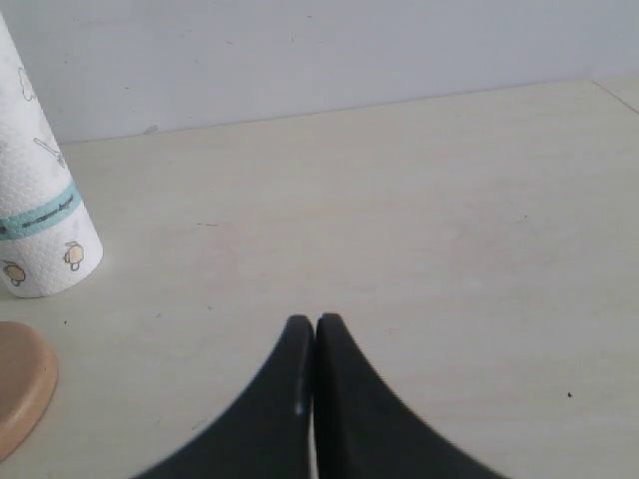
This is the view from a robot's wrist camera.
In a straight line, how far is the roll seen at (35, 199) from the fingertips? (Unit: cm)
34.3 centimetres
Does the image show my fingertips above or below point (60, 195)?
below
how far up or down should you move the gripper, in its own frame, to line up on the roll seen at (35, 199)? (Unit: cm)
4.7 centimetres down
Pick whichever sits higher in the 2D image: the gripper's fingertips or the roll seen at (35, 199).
the roll seen at (35, 199)
